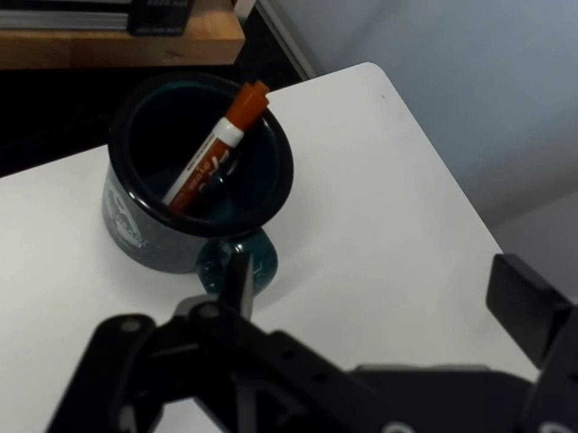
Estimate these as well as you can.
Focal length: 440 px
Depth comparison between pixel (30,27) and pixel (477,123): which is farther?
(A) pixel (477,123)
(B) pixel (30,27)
(A)
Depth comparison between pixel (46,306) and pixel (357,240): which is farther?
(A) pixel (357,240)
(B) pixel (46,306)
(A)
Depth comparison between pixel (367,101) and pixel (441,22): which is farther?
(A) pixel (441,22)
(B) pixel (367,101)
(A)
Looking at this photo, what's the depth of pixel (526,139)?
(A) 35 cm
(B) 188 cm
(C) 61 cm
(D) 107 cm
(D)
